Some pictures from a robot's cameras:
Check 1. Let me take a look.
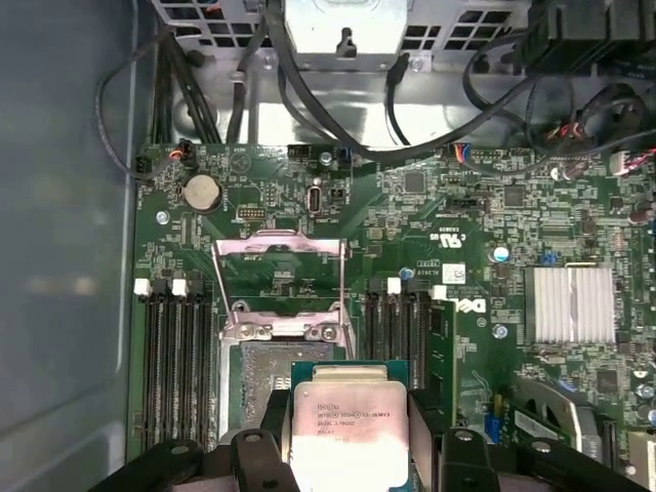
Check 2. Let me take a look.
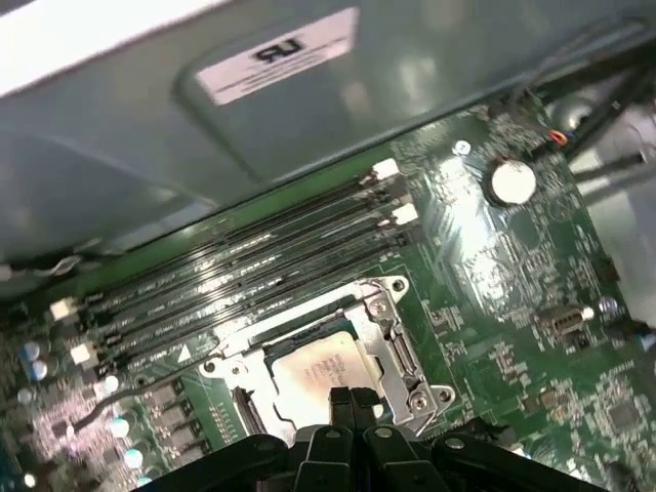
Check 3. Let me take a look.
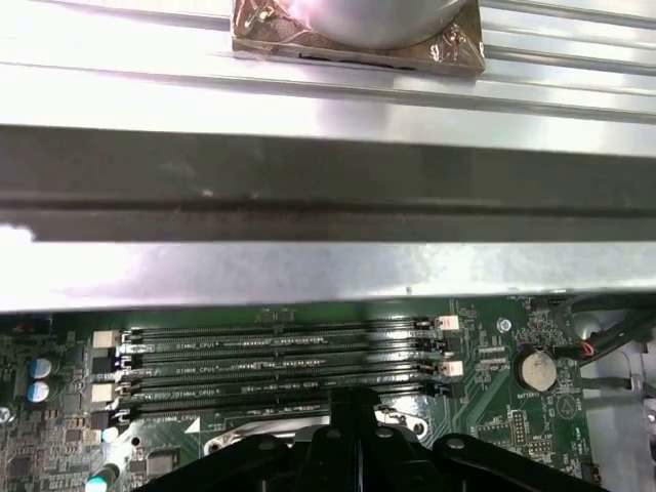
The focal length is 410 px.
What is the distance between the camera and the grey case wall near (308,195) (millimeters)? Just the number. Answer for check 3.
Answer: 45
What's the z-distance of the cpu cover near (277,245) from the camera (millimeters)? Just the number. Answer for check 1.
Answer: 231
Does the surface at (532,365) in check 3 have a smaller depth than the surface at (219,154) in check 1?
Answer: yes
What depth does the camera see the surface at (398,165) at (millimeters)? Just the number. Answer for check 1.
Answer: 238
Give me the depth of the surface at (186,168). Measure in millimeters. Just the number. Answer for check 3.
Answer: 42
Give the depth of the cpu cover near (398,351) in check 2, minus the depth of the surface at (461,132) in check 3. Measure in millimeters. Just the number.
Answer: -77
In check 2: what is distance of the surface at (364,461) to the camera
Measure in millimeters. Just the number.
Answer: 111
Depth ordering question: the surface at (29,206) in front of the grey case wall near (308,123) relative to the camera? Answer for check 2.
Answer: yes
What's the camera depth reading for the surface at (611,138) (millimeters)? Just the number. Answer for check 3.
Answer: 281
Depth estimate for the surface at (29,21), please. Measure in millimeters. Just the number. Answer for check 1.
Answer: 152
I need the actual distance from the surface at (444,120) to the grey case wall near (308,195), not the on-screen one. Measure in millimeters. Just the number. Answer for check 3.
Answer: 239
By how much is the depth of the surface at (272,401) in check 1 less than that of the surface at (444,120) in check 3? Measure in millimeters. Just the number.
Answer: 110
